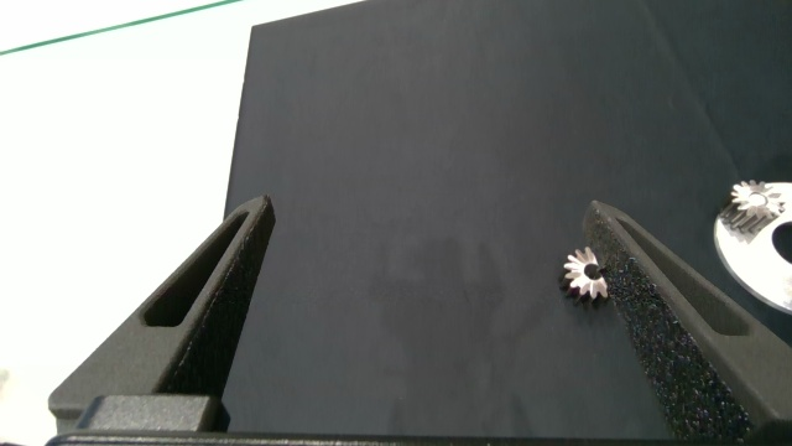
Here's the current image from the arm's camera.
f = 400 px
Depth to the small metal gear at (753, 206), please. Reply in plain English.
Depth: 363 mm.
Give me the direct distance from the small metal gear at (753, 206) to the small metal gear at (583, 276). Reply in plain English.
roughly 167 mm
